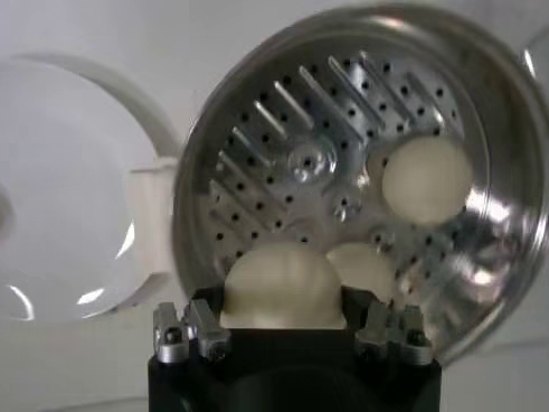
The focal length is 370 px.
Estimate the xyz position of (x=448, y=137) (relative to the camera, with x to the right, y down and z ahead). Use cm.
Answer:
(15.8, -6.2, 33.6)

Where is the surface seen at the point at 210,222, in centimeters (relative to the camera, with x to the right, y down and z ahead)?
(-5.9, 1.5, 33.6)

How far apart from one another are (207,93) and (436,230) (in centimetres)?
29.6

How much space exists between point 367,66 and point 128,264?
361 mm

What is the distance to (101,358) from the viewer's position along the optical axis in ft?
1.674

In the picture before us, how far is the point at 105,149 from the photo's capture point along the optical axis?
0.430m

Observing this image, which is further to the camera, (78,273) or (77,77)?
(78,273)

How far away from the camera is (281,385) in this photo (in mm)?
128

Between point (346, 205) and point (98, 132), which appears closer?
point (346, 205)

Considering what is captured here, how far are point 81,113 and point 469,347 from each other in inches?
18.08

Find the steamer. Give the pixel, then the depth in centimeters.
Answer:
(529,134), 29.0 centimeters

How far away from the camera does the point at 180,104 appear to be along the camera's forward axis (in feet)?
1.427

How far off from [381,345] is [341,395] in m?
0.033

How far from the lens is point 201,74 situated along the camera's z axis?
0.430m

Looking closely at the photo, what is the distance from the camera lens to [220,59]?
0.428 meters

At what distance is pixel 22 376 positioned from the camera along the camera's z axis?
1.654ft

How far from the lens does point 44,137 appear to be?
423 millimetres

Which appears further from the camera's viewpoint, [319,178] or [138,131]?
[138,131]
